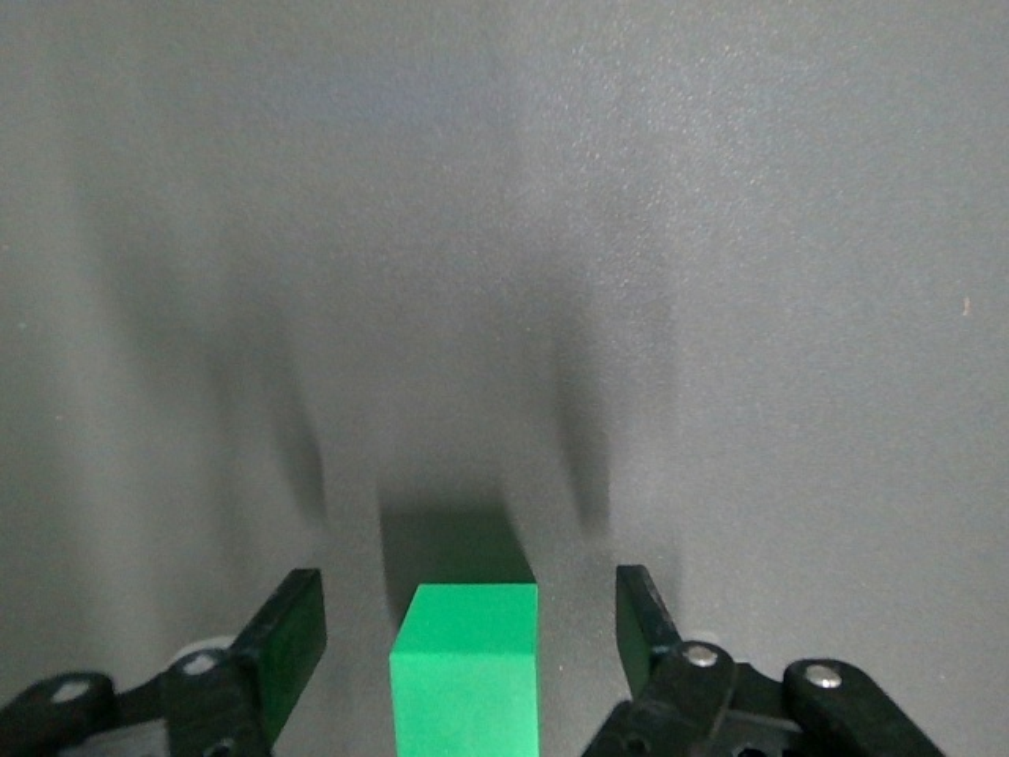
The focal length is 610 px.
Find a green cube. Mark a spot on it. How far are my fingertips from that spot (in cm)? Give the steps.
Where the fingertips would meet: at (471, 616), depth ≈ 16.4 cm
Green cube: at (464, 653), depth ≈ 13.7 cm
Ahead = object depth - fingertip depth = 13.7 - 16.4 = -2.7 cm
Right of the fingertips ≈ 0.0 cm
Down from the fingertips ≈ -0.2 cm
Straight-line distance = √(ahead² + right² + down²) = √((-2.7)² + 0.0² + (-0.2)²) = 2.7 cm
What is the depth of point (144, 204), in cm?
15.9
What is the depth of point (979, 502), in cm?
16.1
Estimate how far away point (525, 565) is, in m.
0.171
